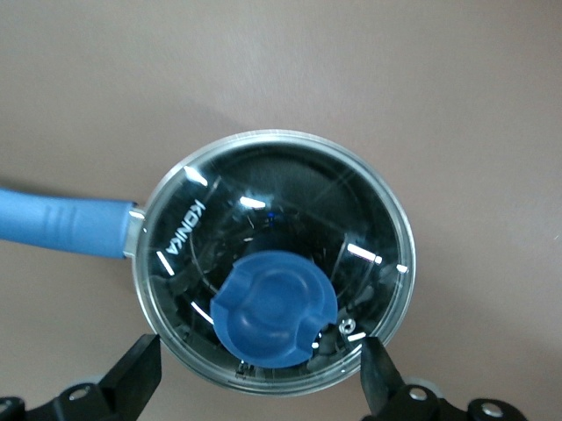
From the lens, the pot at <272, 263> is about 16 centimeters away.
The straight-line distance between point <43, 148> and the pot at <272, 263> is 24 centimeters.
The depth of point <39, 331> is 31 centimeters.
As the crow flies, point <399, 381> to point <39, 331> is 33 centimeters.
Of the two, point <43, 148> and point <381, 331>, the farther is point <43, 148>.
